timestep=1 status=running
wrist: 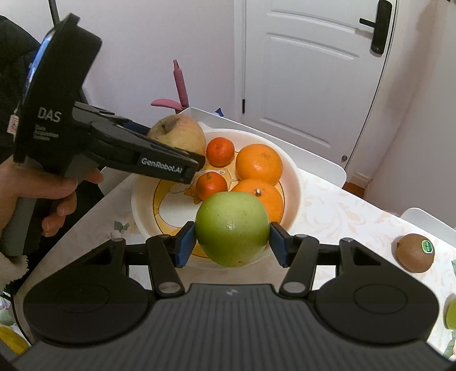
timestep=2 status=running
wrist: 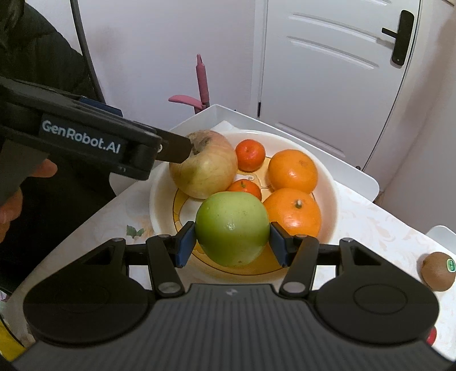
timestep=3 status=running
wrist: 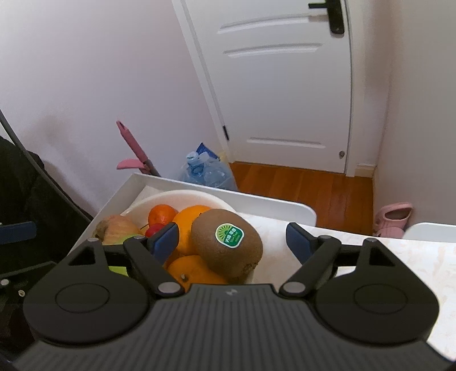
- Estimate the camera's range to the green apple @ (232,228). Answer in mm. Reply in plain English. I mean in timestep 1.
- The green apple @ (232,228) sits about 115mm away.
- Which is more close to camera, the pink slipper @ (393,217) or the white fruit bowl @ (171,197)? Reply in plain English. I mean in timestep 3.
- Should be the white fruit bowl.
